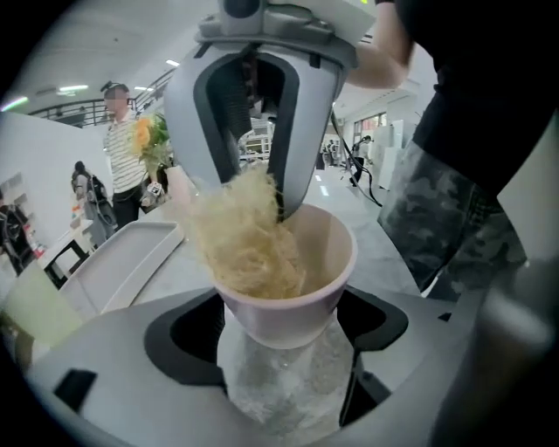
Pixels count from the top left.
Question: Roughly how far is point (177, 272) from point (345, 336) in the actual scene?
Answer: 21.6cm

Question: What depth would a depth sensor at the camera report for point (251, 318)?
Answer: 4.7cm

Question: What's the depth to point (268, 175)?
Answer: 6.3cm

Question: What's the distance to point (177, 272) from the camera position?
Answer: 15.3cm

Question: Find the depth of point (345, 336).
Answer: 8.8cm

Question: What's the depth to point (183, 216)?
Answer: 30.1cm

Question: I need to know which of point (320, 336) and point (379, 302) is farther from the camera.
Answer: point (320, 336)

Question: Taking depth into account, what's the distance between point (183, 216) and point (320, 336)?
Answer: 37.4cm

